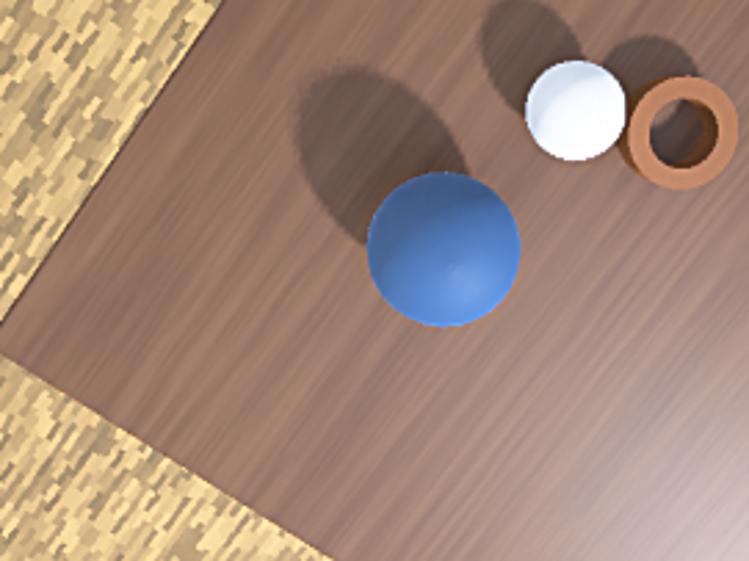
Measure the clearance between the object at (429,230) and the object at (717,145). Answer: 6.2 cm
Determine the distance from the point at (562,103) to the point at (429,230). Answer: 7.8 cm
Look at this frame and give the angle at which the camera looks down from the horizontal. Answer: 75°
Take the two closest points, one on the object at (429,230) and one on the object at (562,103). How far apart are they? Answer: 2.9 cm
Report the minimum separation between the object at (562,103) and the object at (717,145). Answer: 0.5 cm
